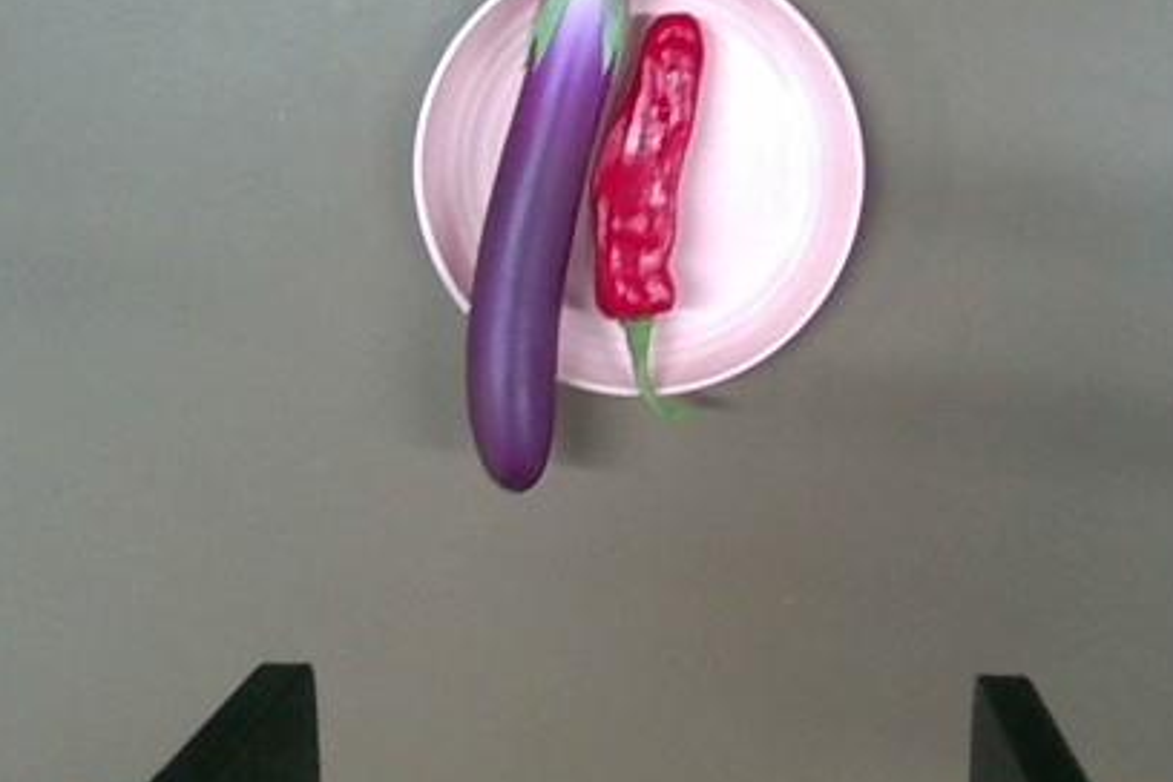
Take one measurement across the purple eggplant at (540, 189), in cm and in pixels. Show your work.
Actual span: about 3.5 cm
Edges: (497, 181), (581, 197)
Span in the image = sqrt((581 - 497)^2 + (197 - 181)^2) = 86 px
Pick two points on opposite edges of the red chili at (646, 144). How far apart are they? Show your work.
Actual span: about 14.3 cm
Edges: (632, 355), (654, 25)
Span in the image = sqrt((654 - 632)^2 + (355 - 25)^2) = 331 px
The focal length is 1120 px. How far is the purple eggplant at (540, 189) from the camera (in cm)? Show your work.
Distance from the camera = focal length * actual span / span in the image = 1120 * 3.5 / 86 = 45.6 cm
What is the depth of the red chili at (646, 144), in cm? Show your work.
Distance from the camera = focal length * actual span / span in the image = 1120 * 14.3 / 331 = 48.4 cm
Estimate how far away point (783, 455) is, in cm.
54.3
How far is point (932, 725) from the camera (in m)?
0.569
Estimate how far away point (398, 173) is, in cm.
51.9
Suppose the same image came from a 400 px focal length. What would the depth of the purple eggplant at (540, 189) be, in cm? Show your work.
Distance from the camera = focal length * actual span / span in the image = 400 * 3.5 / 86 = 16.3 cm
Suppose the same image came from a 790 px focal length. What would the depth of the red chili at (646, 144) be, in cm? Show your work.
Distance from the camera = focal length * actual span / span in the image = 790 * 14.3 / 331 = 34.1 cm
